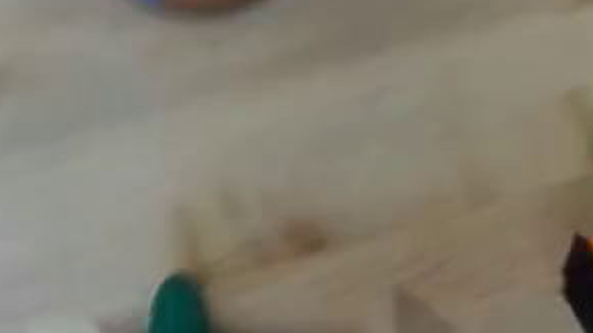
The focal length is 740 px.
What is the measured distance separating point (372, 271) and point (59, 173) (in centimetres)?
17.1

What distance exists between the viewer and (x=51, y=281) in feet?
1.183

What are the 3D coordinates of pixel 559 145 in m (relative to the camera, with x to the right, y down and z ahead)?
(0.142, -0.011, 0.421)

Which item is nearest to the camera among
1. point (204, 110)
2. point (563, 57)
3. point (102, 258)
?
point (102, 258)

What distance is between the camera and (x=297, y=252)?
15.12 inches

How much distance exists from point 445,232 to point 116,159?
0.178 meters

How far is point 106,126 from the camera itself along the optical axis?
0.386 meters

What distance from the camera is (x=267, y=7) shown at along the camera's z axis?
416 millimetres

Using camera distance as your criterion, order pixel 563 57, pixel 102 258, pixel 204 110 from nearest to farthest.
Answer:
pixel 102 258, pixel 204 110, pixel 563 57

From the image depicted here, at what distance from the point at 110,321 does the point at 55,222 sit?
59 millimetres

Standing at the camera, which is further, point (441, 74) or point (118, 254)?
point (441, 74)

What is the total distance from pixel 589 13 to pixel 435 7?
0.289 ft

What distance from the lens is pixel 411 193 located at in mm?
402

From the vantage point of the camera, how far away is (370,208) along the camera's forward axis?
39.6cm

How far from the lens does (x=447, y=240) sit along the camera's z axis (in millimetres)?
398

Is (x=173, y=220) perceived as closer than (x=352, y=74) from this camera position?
Yes

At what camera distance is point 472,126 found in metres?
0.417

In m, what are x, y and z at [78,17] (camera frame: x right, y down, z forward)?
(-0.118, -0.080, 0.399)

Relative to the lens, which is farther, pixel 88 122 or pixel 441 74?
pixel 441 74

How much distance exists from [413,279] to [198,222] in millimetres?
116

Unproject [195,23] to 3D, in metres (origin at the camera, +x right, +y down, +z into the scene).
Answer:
(-0.055, -0.078, 0.408)

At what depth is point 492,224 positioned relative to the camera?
1.326 ft

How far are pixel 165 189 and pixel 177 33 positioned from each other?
0.286 feet
